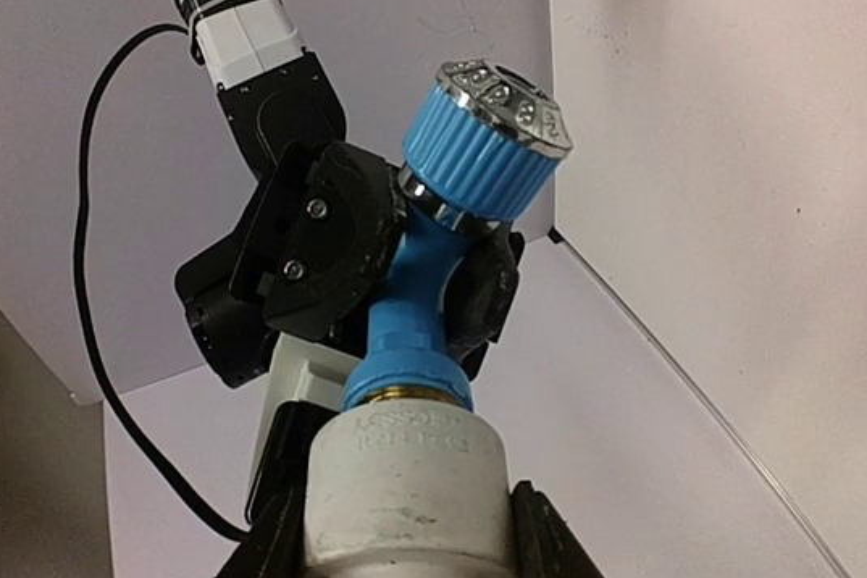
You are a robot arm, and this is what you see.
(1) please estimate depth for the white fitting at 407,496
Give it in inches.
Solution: 2.8
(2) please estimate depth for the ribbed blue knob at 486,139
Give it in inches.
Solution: 4.7
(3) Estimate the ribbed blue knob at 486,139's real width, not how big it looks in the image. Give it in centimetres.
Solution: 3.5
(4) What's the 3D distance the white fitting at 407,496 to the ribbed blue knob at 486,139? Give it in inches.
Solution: 3.0
